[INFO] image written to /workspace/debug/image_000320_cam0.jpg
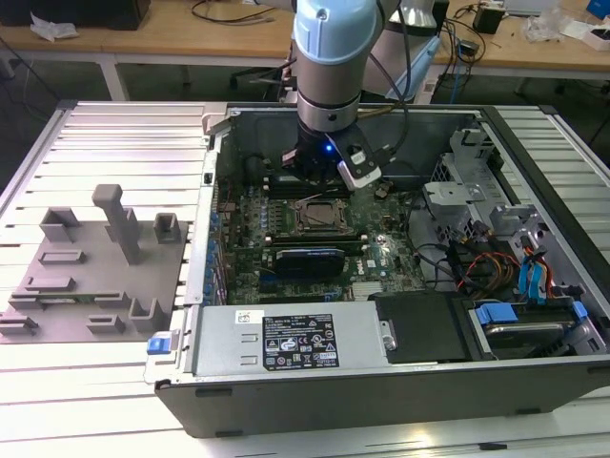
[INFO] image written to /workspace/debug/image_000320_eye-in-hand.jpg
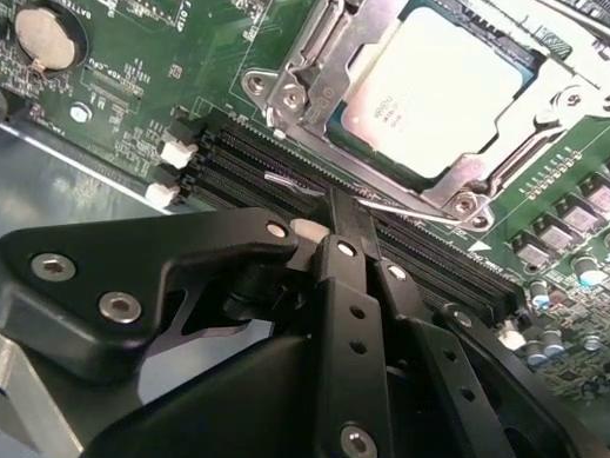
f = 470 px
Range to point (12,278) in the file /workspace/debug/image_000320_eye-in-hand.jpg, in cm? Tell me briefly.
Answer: Close to 6.5 cm.
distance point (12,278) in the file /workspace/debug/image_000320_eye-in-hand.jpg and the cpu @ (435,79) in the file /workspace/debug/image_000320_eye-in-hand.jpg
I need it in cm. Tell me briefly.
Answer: Straight line: 11.9 cm.
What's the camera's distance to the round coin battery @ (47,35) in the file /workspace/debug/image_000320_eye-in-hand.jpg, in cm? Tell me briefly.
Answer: Estimated at 15.2 cm.
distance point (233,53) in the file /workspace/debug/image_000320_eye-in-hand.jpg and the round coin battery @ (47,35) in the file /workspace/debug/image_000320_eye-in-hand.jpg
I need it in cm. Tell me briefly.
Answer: Looks like 6.1 cm.
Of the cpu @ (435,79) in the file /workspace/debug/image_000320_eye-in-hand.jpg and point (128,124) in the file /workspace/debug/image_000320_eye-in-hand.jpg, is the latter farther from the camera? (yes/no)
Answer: Yes
